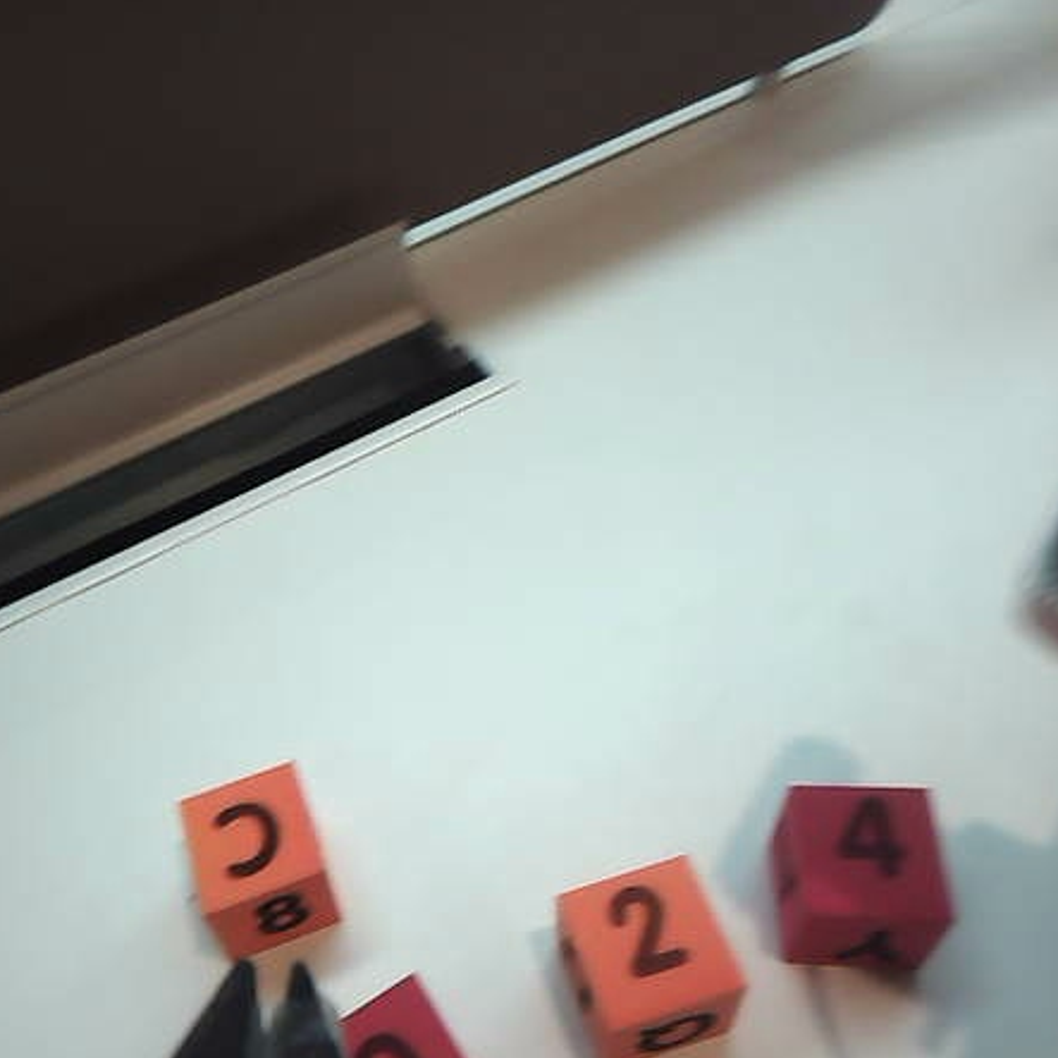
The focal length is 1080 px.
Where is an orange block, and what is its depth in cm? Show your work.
Location: (657, 980)
Edges: (622, 876), (679, 1046)
Size in pixels = sqrt((679 - 622)^2 + (1046 - 876)^2) = 179 px
Actual size: about 6.3 cm
Depth = focal length * actual size / size in pixels = 1080 * 6.3 / 179 = 38.0 cm
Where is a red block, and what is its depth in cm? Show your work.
Location: (860, 880)
Edges: (860, 786), (860, 963)
Size in pixels = 963 - 786 = 177 px
Actual size: about 6.6 cm
Depth = focal length * actual size / size in pixels = 1080 * 6.6 / 177 = 40.3 cm
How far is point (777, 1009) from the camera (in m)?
0.41
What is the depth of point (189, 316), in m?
0.64
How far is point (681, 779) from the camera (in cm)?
47.4
